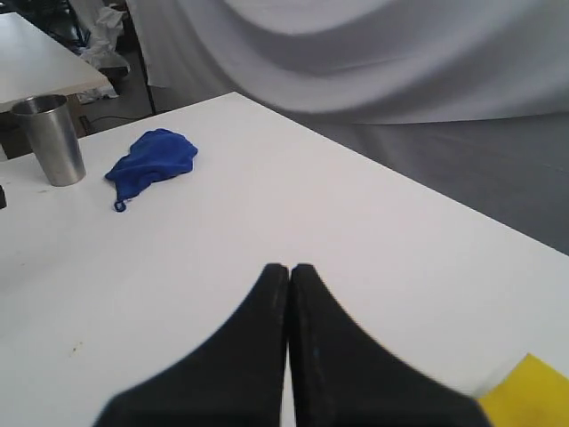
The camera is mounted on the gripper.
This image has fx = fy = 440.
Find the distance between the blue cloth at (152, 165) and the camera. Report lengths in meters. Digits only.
0.78

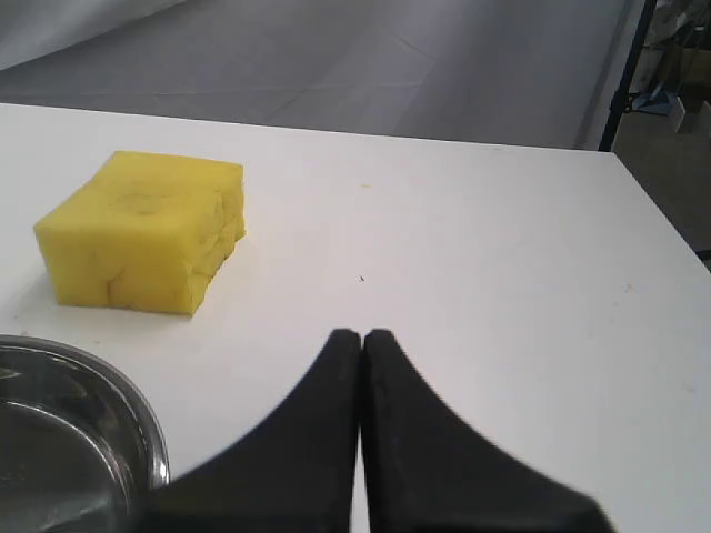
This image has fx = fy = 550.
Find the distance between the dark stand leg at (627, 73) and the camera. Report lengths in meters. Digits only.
1.11

